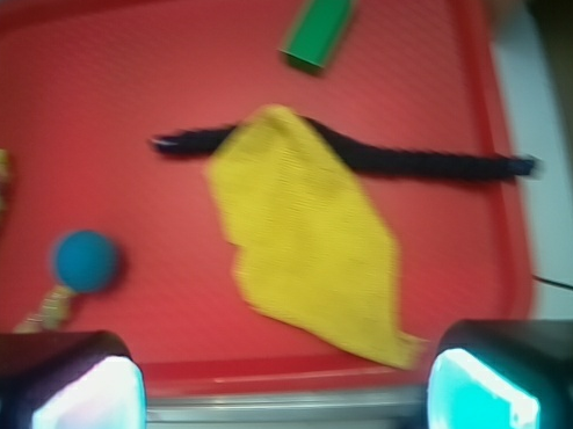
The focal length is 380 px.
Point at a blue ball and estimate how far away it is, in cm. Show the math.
Location: (86, 256)
Edges: (53, 262), (118, 262)
Apparent size = 118 - 53 = 65 px
Physical size ≈ 4.9 cm
Depth = focal length · physical size / apparent size = 380 · 4.9 / 65 = 28.6 cm
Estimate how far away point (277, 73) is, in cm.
32.7
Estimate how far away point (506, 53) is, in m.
0.32
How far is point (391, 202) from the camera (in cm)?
30.4
